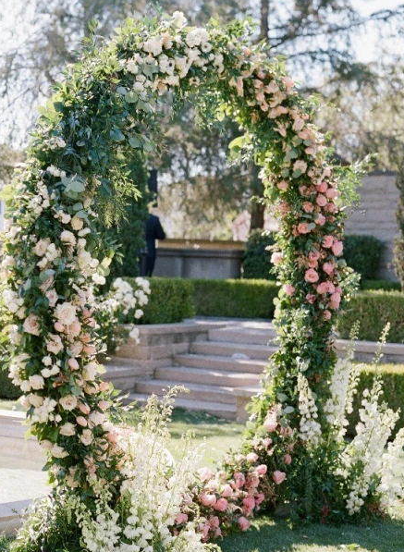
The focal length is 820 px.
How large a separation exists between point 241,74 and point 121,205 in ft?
3.97

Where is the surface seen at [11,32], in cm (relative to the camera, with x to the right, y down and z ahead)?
(-402, -513, 1726)

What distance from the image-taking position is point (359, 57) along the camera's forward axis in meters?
17.5

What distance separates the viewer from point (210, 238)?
82.4 ft

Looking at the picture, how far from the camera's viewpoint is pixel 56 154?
390cm

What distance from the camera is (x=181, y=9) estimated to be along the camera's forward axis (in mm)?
15965

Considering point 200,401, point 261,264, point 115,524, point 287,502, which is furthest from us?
point 261,264

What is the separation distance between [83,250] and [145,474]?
1144 millimetres

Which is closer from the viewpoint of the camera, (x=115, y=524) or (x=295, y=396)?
(x=115, y=524)

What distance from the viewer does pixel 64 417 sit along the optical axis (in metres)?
3.85

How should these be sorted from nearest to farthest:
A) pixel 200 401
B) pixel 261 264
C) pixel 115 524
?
pixel 115 524, pixel 200 401, pixel 261 264

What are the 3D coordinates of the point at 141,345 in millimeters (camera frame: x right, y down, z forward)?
(-726, 838, 9842)

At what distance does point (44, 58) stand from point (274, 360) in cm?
1271

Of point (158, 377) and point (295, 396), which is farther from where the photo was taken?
point (158, 377)

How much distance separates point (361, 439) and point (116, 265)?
6220 mm

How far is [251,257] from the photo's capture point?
15693 millimetres

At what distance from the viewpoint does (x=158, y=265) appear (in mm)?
16647

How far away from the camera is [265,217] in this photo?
2385 centimetres

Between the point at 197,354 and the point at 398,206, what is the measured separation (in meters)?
3.67

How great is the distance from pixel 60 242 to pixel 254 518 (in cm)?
244

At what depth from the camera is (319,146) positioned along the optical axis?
5222mm

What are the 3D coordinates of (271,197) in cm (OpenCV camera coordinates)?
(46, -52, 543)

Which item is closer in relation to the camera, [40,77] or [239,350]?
[239,350]
